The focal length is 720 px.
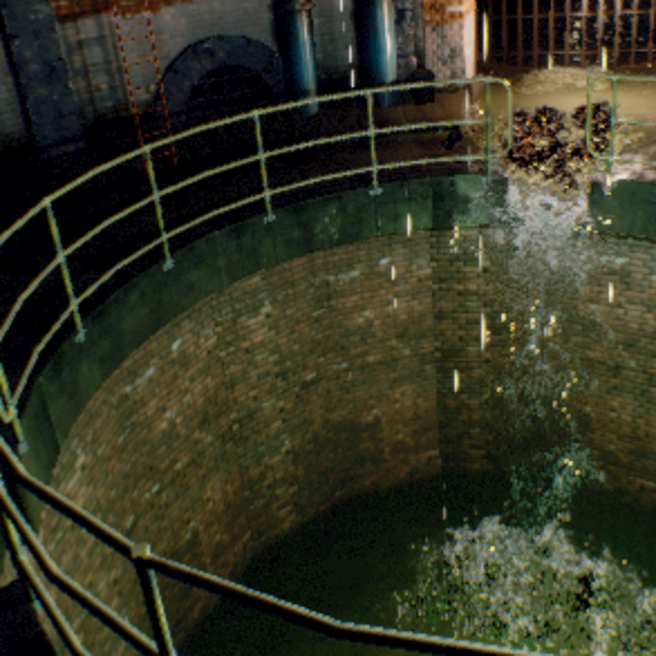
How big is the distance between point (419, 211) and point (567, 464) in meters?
4.69

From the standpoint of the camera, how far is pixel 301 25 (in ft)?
33.9

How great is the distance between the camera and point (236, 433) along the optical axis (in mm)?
9732

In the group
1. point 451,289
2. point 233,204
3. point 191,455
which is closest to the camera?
point 233,204

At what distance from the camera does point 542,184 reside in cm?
932

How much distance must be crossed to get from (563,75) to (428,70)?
384 cm

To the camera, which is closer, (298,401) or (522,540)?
(298,401)

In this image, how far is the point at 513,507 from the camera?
1186 cm

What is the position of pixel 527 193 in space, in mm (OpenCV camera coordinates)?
(2638, -1817, 9234)

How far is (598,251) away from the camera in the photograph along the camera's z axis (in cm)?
910

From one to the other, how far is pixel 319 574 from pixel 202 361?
4.67 metres

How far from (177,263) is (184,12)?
476 centimetres

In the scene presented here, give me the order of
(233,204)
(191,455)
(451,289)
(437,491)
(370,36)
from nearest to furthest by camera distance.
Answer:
(233,204)
(191,455)
(451,289)
(370,36)
(437,491)

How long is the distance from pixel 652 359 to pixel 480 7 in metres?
10.2

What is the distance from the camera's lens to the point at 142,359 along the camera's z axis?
795 cm

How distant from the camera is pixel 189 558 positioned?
947 centimetres

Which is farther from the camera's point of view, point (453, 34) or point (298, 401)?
point (453, 34)

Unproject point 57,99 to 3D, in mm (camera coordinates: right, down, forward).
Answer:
(-3674, -3137, 9422)

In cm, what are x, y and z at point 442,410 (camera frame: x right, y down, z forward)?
(173, 115, 1111)

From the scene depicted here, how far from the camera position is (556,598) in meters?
12.6

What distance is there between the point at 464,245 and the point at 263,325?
2906mm

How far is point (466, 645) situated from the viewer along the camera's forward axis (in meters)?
2.12
